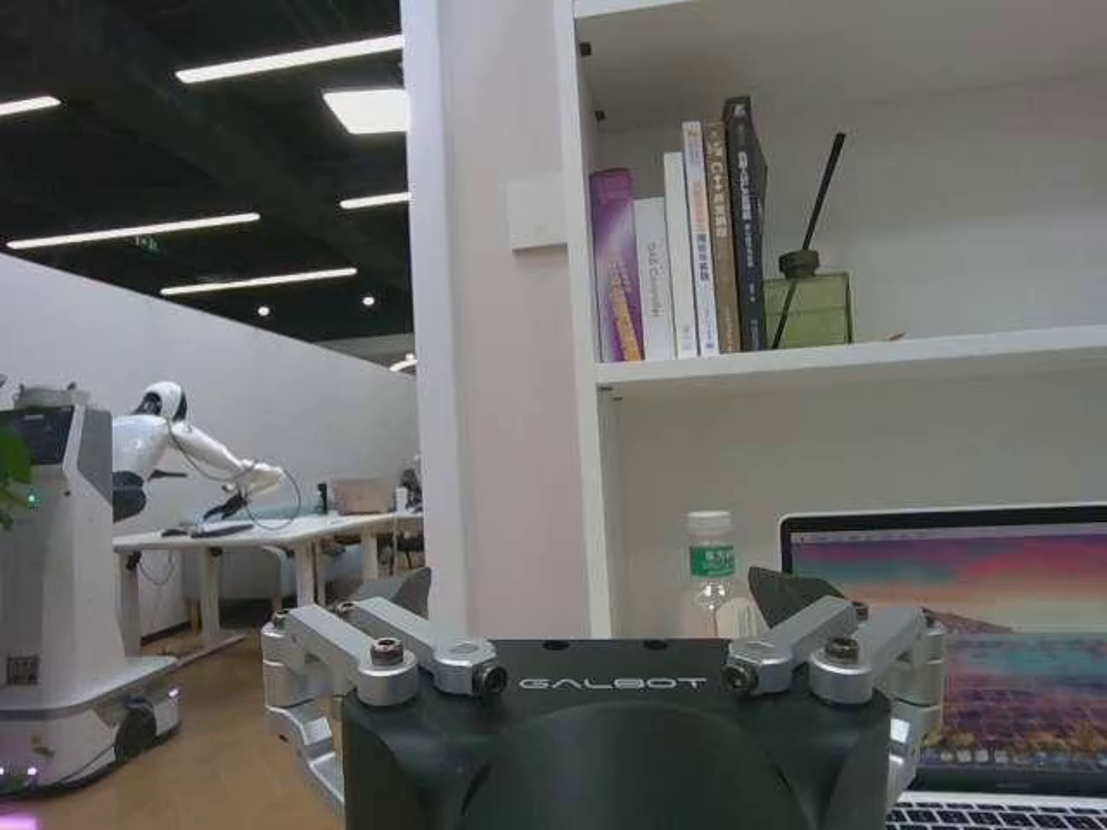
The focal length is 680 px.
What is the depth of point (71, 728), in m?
2.215
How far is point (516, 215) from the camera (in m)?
0.893
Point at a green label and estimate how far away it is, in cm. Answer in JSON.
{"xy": [713, 561], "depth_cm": 61.4}
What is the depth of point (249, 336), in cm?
513.7
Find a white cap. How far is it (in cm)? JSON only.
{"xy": [713, 523], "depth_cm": 61.9}
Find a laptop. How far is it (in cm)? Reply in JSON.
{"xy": [1012, 578], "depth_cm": 45.1}
